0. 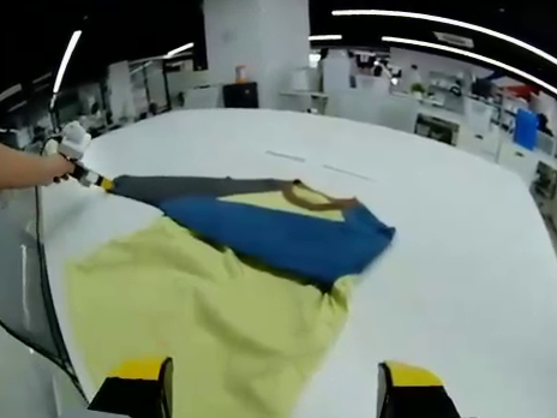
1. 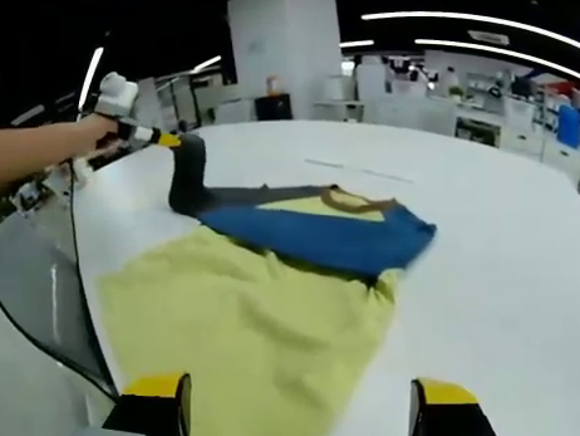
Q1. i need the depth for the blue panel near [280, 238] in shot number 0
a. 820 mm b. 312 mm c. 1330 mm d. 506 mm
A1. b

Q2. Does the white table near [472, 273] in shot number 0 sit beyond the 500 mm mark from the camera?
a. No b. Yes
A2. a

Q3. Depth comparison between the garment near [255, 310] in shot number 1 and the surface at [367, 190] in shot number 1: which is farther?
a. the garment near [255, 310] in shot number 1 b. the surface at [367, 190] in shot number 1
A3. b

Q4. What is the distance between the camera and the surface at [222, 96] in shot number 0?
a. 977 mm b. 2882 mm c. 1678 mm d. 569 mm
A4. b

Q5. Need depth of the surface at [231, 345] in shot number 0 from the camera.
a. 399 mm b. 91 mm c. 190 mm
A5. c

